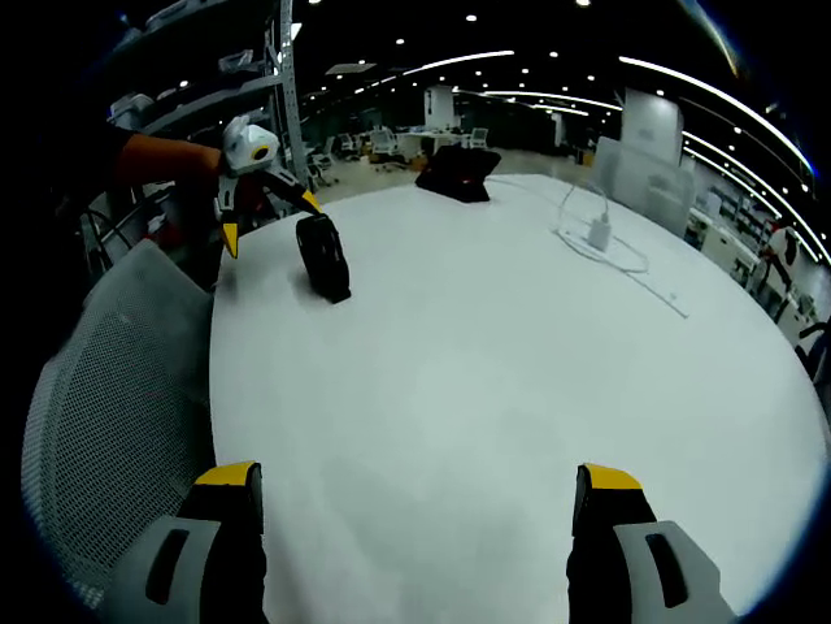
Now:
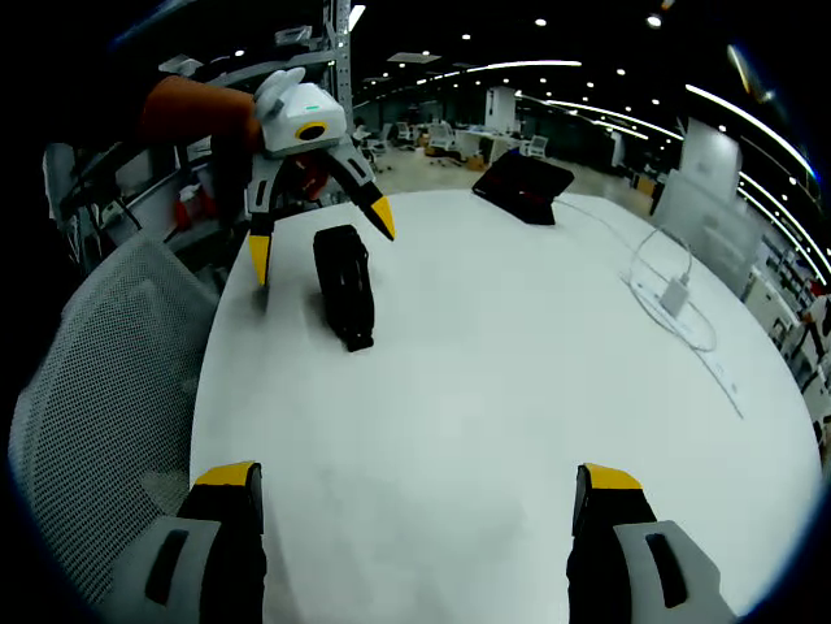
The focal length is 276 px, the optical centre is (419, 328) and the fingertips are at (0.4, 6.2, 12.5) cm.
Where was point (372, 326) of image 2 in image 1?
[348, 286]
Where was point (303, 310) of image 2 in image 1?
[291, 285]
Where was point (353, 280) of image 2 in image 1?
[331, 249]
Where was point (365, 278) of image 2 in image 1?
[339, 248]
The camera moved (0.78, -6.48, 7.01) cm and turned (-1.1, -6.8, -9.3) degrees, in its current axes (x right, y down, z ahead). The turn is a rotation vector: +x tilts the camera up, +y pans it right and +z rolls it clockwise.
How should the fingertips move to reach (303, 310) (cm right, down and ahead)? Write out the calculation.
In image 1: (291, 285)
Lens distortion: too large to triangulate
Estimated depth: about 28.5 cm
Right of the camera: about -12.8 cm
Down from the camera: about -2.0 cm
Offset = (right, down, depth) - fingertips = (-12.8, -2.0, 28.5) - (0.4, 6.2, 12.5) = (-13.2, -8.2, 16.0) cm
Between the fingers? no
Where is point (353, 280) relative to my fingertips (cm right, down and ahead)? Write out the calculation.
In image 1: (331, 249)
Lens distortion: too large to triangulate
Estimated depth: about 24.1 cm
Right of the camera: about -5.9 cm
Down from the camera: about -4.3 cm
Offset = (right, down, depth) - fingertips = (-5.9, -4.3, 24.1) - (0.4, 6.2, 12.5) = (-6.3, -10.5, 11.6) cm
Between the fingers? no
